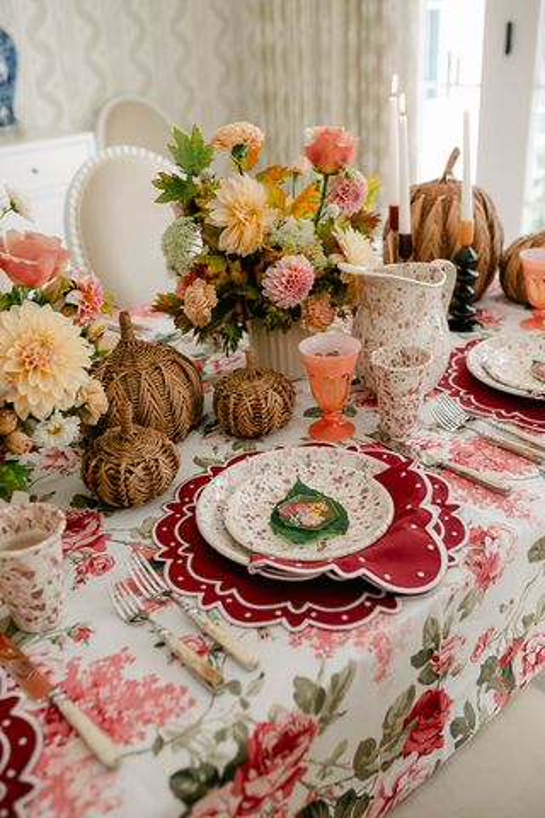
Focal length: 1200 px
Question: How much does the red scalloped placemat near (259,590) measure along its longest side?
Answer: 0.39 metres

Question: How long is the white taper candle near (404,171) at its longest point?
Answer: 0.25 metres

Question: In this image, is the floral flower arrangement near (263,234) narrower than 0.65 metres?
Answer: yes

